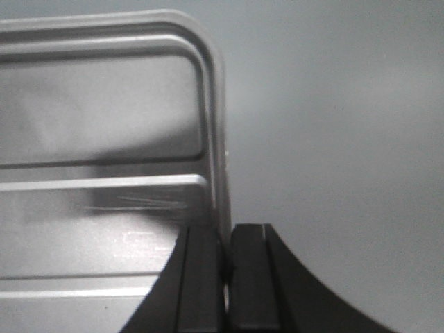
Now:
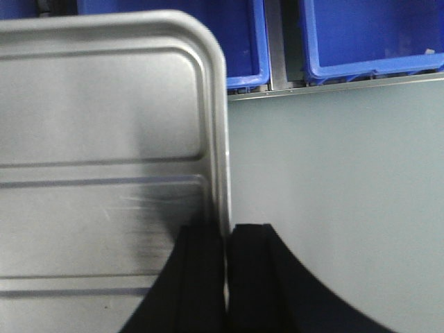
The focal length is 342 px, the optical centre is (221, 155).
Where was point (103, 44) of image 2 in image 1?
[98, 39]
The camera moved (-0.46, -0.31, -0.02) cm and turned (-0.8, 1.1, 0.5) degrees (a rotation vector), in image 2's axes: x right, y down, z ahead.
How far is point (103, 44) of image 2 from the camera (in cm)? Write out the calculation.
Match in image 1: (98, 39)
Lens distortion: small
With the camera's turn undone = (98, 39) rotated by (0.8, -1.1, -0.5) degrees = (89, 34)
Shift in x = 89 - 103 = -14 px
Pixels from centre = 89 - 221 = -132 px
Depth = (focal length * move right - pixels from centre * move ahead) / shift = (342 * (-0.46) - (-132) * (-0.02)) / (-14) = (-157.32 - 2.64) / (-14) = -159.96 / (-14) = 11.4 cm
